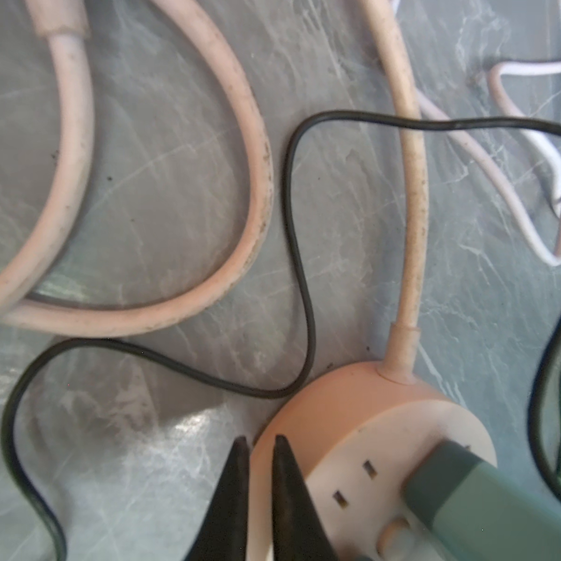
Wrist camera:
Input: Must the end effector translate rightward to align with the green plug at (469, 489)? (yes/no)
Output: Yes
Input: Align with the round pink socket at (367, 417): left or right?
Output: Right
